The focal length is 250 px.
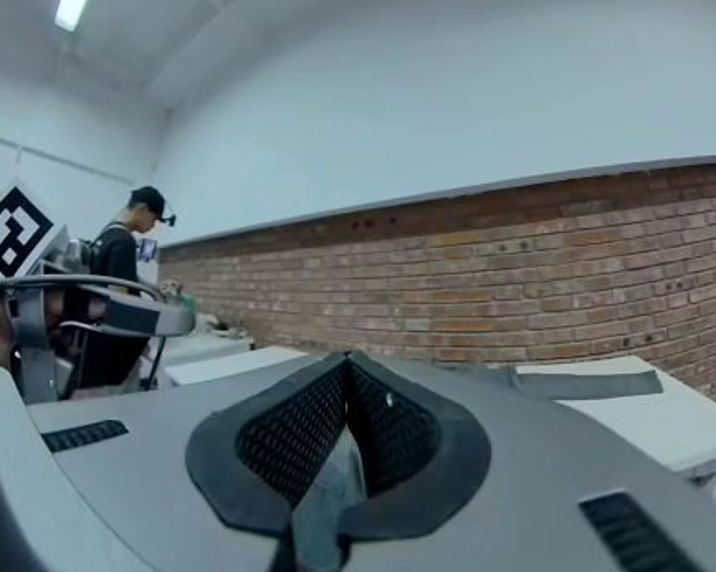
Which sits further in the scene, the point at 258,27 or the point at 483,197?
the point at 258,27

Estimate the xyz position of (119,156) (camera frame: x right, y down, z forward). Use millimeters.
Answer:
(-2592, -1274, 1798)

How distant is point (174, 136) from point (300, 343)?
262.7 cm

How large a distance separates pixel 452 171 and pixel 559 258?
535 millimetres

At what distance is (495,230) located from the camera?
0.917 m

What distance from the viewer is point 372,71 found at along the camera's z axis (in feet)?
3.229

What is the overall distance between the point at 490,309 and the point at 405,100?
3.194 feet

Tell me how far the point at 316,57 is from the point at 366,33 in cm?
35.5

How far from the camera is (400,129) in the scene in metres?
0.936

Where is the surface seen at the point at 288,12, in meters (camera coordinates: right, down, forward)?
(-0.525, -2.065, 1.167)

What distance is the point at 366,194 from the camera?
1.011 metres

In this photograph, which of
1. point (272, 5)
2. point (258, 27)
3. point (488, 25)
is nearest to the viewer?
point (488, 25)

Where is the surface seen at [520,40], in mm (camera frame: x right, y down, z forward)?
(756, -1039, 666)

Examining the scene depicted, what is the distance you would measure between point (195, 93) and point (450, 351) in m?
3.259

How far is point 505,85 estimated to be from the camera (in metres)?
0.730

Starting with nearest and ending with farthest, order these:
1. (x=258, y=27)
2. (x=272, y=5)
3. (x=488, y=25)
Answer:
(x=488, y=25) → (x=272, y=5) → (x=258, y=27)

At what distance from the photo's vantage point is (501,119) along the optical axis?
2.475 feet

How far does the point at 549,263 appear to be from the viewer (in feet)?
2.717

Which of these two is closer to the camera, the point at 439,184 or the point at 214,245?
the point at 439,184

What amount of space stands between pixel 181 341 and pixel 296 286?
0.739 m

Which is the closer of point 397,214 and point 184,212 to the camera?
point 397,214

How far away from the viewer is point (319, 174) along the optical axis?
1119 mm

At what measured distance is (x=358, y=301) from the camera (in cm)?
118.4
